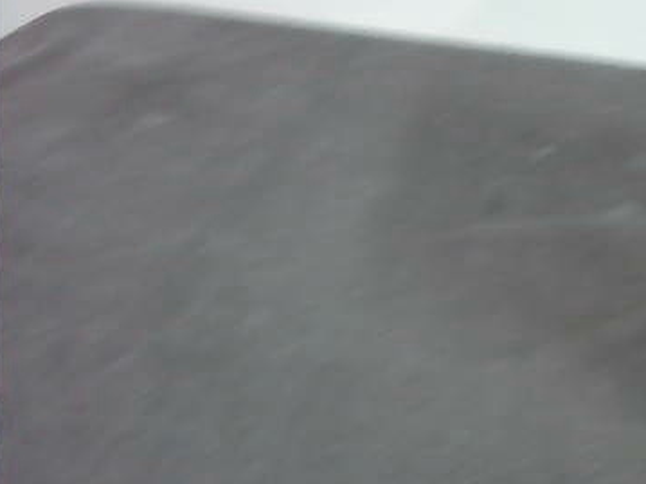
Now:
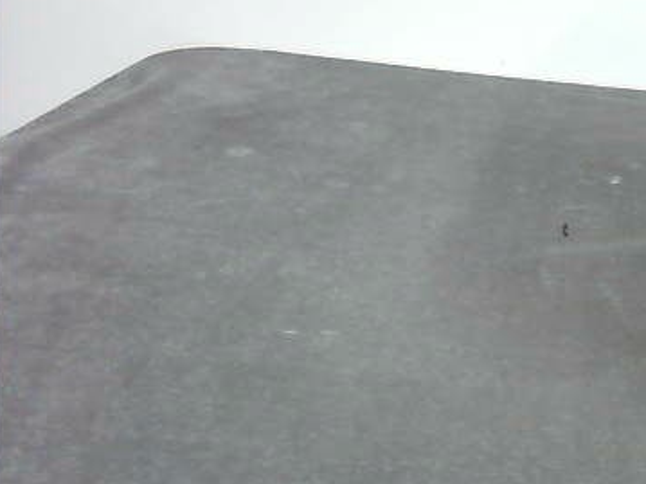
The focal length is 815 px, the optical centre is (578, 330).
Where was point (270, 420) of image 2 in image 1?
[204, 405]
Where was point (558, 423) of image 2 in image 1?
[494, 404]
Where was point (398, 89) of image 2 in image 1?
[318, 51]
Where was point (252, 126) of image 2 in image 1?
[165, 90]
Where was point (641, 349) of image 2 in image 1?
[572, 329]
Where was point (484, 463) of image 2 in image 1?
[423, 445]
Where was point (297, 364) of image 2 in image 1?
[228, 347]
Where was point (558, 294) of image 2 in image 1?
[490, 272]
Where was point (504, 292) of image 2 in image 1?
[436, 270]
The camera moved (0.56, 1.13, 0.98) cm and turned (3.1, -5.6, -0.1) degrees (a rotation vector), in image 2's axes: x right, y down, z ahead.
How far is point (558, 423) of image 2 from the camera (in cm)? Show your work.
In image 1: (494, 404)
Lens distortion: small
Without the rotation = (494, 404) rotated by (-3.1, 5.6, 0.1) degrees = (574, 448)
Disparity in y = 448 - 423 = 25 px
Pixels from centre = 448 - 330 = 118 px
Depth = (focal length * move down - pixels from centre * move ahead) / disparity = (815 * 1.13 - 118 * 0.98) / 25 = (920.95 - 115.64) / 25 = 805.31 / 25 = 32.2 cm
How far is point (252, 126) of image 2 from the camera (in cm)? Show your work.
In image 1: (165, 90)
Lens distortion: small
Without the rotation = (165, 90) rotated by (-3.1, 5.6, 0.1) degrees = (266, 146)
Disparity in y = 146 - 126 = 20 px
Pixels from centre = 146 - 330 = -184 px
Depth = (focal length * move down - pixels from centre * move ahead) / disparity = (815 * 1.13 - (-184) * 0.98) / 20 = (920.95 - (-180.32)) / 20 = 1101.27 / 20 = 55.1 cm
